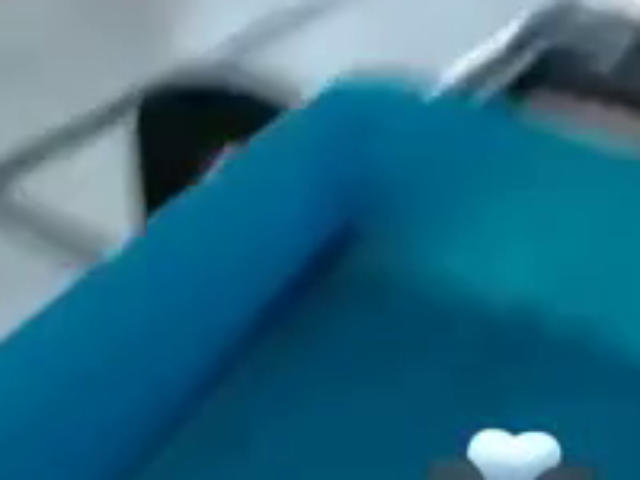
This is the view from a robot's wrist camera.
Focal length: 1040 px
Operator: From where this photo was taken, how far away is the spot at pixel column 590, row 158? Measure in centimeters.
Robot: 31.0
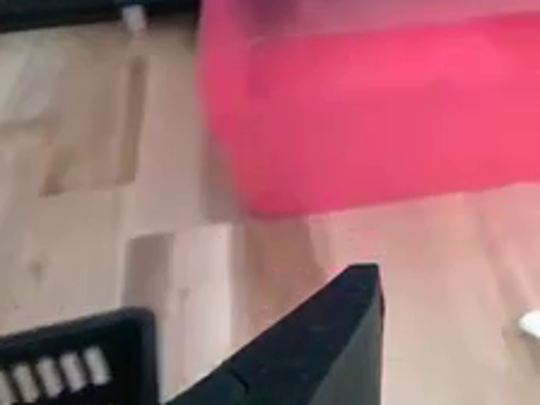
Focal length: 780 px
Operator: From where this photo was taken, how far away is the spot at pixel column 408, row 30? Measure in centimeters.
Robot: 48.5
